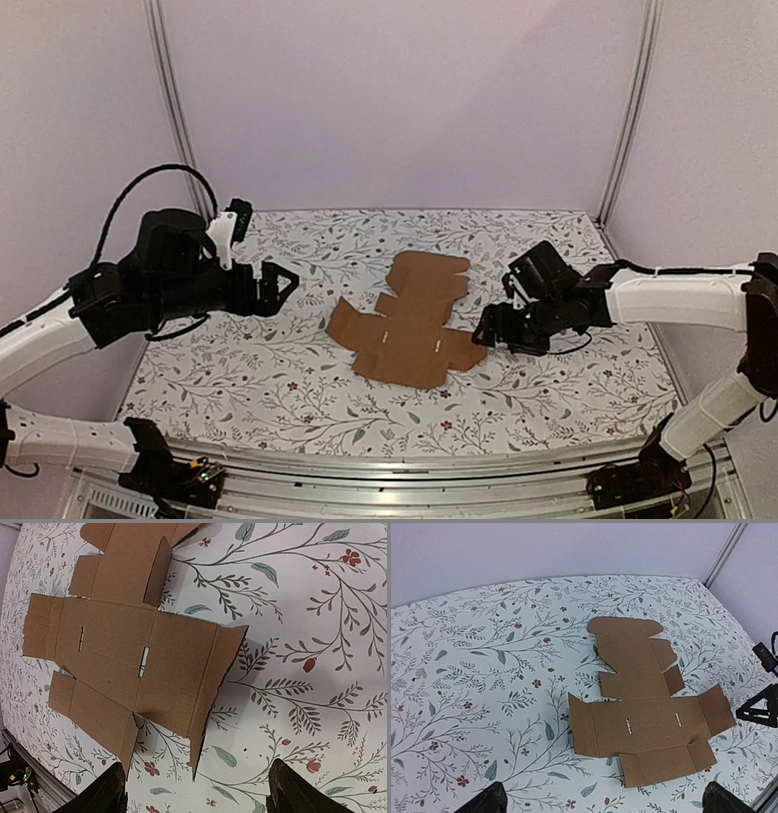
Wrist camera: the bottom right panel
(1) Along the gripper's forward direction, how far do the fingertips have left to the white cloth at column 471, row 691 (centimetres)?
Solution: Approx. 24.8cm.
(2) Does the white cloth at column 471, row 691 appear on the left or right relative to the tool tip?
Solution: It's left for the white cloth at column 471, row 691.
